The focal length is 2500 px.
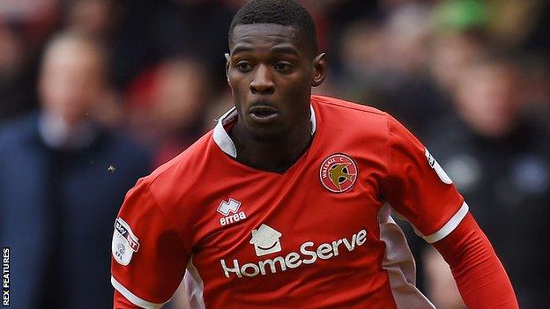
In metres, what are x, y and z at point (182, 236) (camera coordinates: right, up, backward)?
(-0.30, -0.26, -8.00)

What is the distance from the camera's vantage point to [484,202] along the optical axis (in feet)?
43.4

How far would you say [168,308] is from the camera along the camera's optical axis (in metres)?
13.1

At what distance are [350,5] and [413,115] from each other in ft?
10.5

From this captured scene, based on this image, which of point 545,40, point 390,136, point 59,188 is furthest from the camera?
point 545,40

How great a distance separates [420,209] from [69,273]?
4071 mm

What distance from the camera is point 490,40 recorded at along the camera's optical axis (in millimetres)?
16125

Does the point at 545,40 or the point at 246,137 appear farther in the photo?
the point at 545,40

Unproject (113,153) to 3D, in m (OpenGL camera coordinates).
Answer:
(-0.79, 0.00, -12.29)

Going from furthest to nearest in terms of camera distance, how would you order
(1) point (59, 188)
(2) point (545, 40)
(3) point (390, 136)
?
(2) point (545, 40) > (1) point (59, 188) > (3) point (390, 136)

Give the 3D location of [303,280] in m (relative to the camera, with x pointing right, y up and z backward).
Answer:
(0.09, -0.40, -8.03)

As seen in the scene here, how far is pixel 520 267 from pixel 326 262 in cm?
544

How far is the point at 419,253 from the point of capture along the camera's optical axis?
41.0ft

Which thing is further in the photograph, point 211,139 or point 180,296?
point 180,296

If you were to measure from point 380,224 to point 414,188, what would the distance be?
0.74ft

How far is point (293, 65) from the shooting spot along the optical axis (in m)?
7.80

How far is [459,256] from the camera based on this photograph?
8.27 m

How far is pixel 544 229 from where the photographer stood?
13.4 m

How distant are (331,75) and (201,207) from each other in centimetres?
855

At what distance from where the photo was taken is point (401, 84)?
613 inches

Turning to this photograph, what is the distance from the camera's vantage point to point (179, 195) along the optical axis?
7.91m

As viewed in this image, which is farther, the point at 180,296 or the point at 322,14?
the point at 322,14

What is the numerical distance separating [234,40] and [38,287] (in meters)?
4.18
